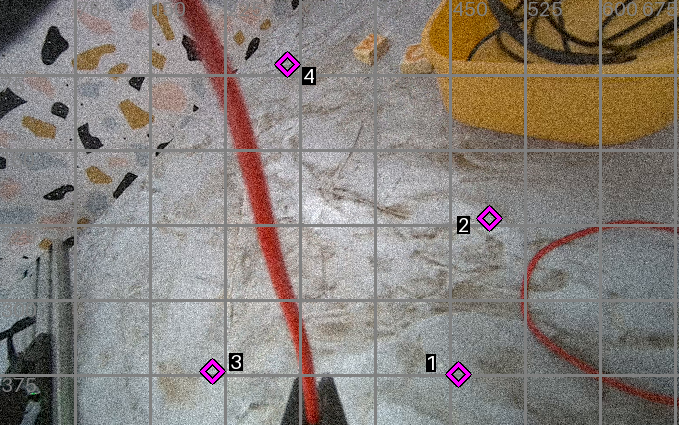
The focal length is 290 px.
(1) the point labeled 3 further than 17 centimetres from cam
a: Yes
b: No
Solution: a
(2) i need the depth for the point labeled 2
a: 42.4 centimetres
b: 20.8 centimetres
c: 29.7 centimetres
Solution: b
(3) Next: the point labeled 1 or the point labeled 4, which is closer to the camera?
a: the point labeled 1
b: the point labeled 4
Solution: a
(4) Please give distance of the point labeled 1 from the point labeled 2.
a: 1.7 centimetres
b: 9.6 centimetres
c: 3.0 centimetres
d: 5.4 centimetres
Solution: b
